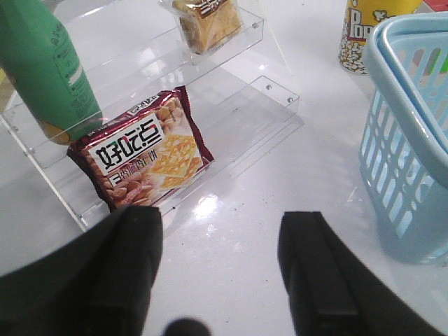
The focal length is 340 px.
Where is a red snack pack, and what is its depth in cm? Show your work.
Location: (148, 153)
Edge pixels: (93, 185), (195, 125)
Apparent size = sqrt((195 - 93)**2 + (185 - 125)**2) = 118 px
Physical size ~ 13.7 cm
Distance = focal length * physical size / apparent size = 340 * 13.7 / 118 = 39.5 cm
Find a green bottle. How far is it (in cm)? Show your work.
Location: (39, 61)
Edge pixels: (11, 82), (75, 54)
Apparent size = sqrt((75 - 11)**2 + (82 - 54)**2) = 70 px
Physical size ~ 6.2 cm
Distance = focal length * physical size / apparent size = 340 * 6.2 / 70 = 30.1 cm
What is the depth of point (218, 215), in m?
0.429
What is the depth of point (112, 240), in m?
0.095
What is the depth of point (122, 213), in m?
0.109
